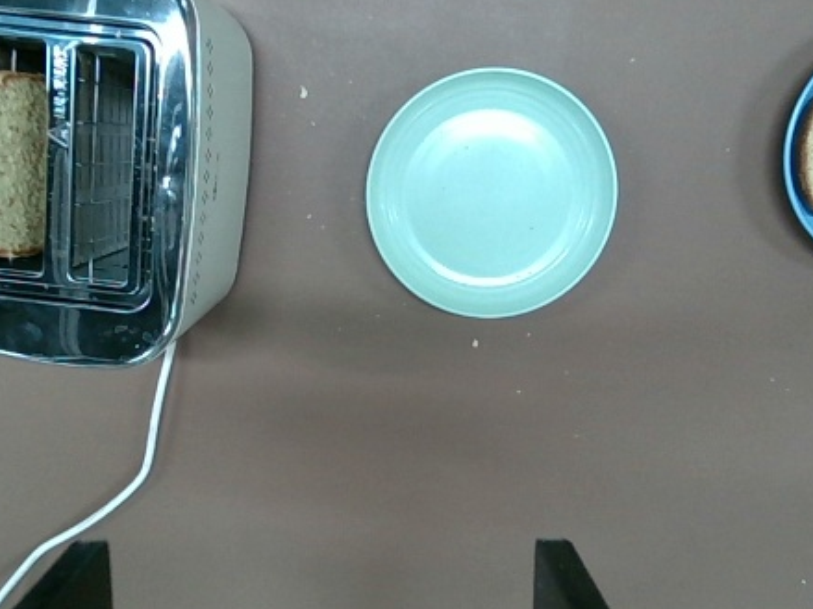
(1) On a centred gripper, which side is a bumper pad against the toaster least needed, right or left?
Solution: right
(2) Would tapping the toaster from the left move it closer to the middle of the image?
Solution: yes
